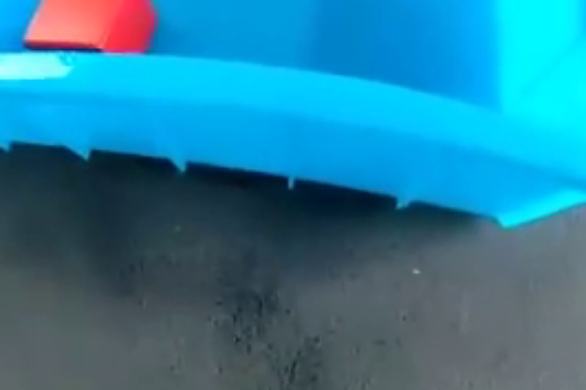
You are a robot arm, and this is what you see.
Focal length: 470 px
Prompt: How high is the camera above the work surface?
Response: 14.2 centimeters

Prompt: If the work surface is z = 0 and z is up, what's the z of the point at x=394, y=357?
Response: 0.0 centimeters

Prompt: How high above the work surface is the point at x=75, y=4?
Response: 3.5 centimeters

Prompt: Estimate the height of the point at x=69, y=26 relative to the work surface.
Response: 3.5 centimeters

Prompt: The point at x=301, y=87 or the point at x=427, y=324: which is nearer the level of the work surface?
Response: The point at x=427, y=324

